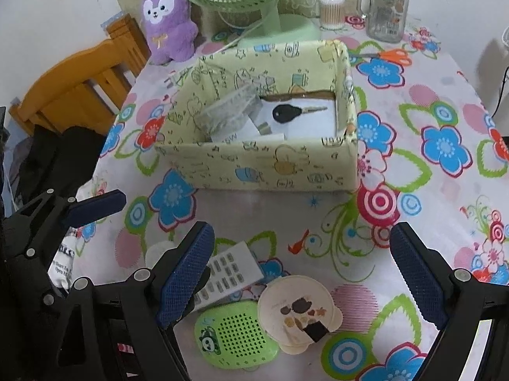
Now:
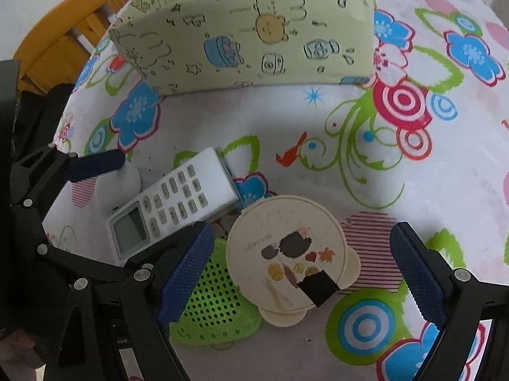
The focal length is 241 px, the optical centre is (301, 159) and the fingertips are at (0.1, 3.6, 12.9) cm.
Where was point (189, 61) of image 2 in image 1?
[222, 176]
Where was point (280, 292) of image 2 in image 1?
[292, 334]
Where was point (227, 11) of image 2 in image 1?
[254, 157]
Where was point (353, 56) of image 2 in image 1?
[342, 181]
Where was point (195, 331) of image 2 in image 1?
[233, 360]
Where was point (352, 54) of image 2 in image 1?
[341, 180]
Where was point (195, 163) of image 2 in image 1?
[232, 252]
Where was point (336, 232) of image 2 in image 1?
[327, 297]
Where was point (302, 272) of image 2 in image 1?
[306, 322]
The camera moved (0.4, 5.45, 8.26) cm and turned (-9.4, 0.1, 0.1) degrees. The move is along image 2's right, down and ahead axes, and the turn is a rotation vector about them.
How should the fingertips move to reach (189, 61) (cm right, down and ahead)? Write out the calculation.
Match in image 1: (222, 176)
Lens distortion: too large to triangulate
Depth ≈ 16.4 cm
Right of the camera ≈ -8.8 cm
Down from the camera ≈ -7.7 cm
From the fingertips = (right, down, depth) - fingertips = (-8.8, -7.7, 16.4) - (0.1, 3.6, 12.9) = (-8.9, -11.3, 3.5) cm
Between the fingers? no
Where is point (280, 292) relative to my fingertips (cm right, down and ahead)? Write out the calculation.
Match in image 1: (292, 334)
Lens distortion: noticeable, but triangulation still works here
Corrected for the turn = (292, 334) rotated by (9.4, -0.1, -0.1) degrees = (293, 280)
Shift in x = 293 - 280 = 13 px
Pixels from centre = 293 - 301 = -8 px
Depth = (focal length × move right - pixels from centre × move ahead) / shift = (241 × 0.4 - (-8) × 8.26) / 13 = (96.4 - (-66.08)) / 13 = 162.48 / 13 = 12.5 cm
Right of the camera ≈ -1.2 cm
Down from the camera ≈ 7.8 cm
From the fingertips = (right, down, depth) - fingertips = (-1.2, 7.8, 12.5) - (0.1, 3.6, 12.9) = (-1.3, 4.2, -0.4) cm
Between the fingers? no
